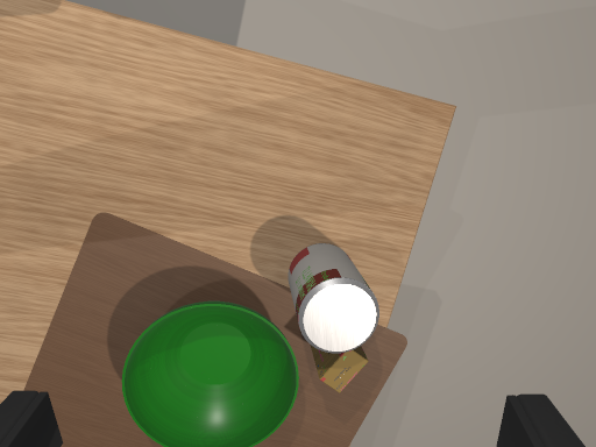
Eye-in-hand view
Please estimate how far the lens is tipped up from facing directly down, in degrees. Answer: 16°.
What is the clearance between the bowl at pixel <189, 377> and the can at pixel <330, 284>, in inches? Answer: 1.0 inches.
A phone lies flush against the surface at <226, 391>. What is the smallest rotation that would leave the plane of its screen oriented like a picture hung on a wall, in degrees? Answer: 55°.
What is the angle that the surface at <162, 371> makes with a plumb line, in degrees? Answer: 50°.
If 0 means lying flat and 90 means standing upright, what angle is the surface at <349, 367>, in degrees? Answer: 0°.
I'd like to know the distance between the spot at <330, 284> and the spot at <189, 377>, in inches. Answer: 9.0 inches.
